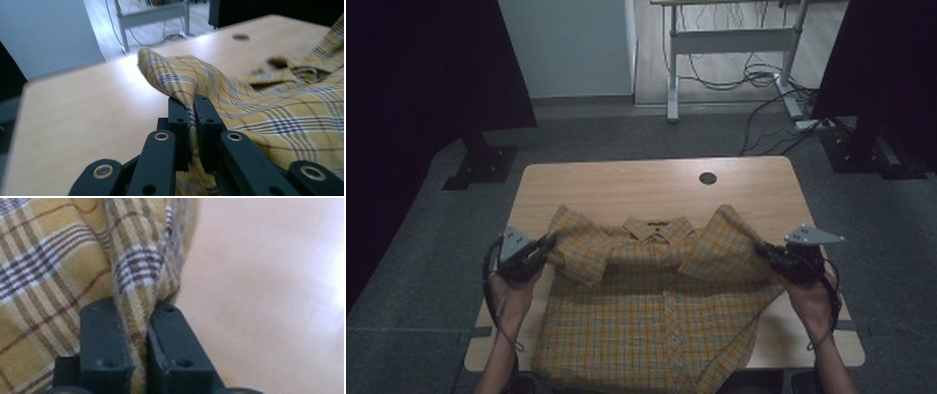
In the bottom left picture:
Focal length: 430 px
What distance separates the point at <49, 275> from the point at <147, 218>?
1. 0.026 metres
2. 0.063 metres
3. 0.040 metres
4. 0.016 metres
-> 3
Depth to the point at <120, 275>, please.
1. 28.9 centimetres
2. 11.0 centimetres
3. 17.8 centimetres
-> 2
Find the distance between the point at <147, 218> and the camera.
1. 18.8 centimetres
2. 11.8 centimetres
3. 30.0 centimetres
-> 2
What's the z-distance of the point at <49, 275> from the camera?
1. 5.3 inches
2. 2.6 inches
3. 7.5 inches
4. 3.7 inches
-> 1
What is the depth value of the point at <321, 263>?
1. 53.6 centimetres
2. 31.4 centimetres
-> 2
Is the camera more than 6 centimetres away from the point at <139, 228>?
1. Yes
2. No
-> 1
